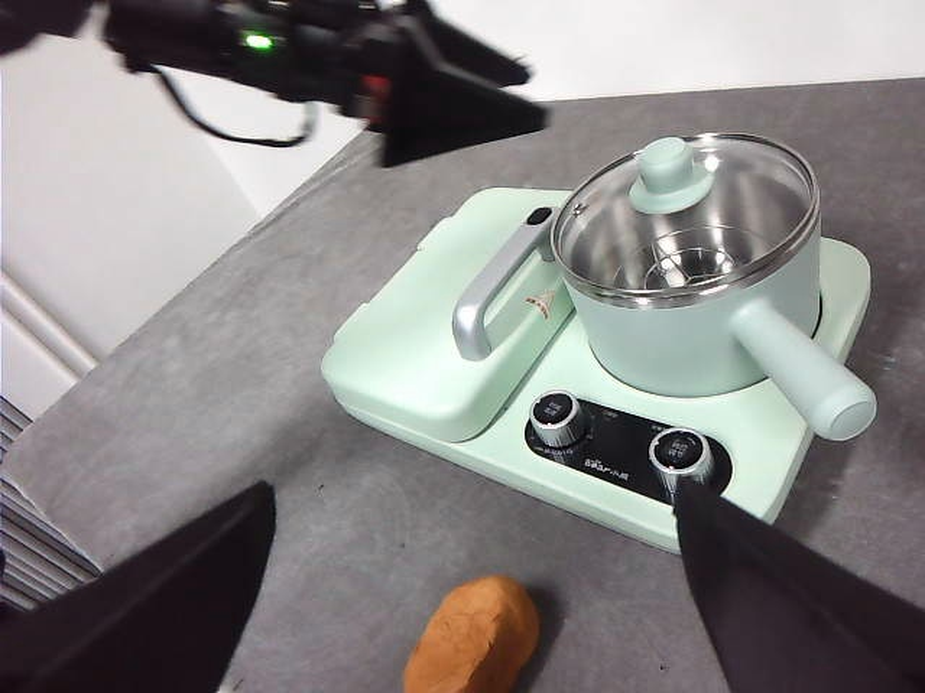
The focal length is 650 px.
Q1. In the camera's view, should the gripper head right or left to get from the potato at [477, 641] to the lid at [691, 217]?
A1. right

Q2. In this photo, which edge of the lid at [691, 217] faces toward the potato at [477, 641]: right or left?
A2. left

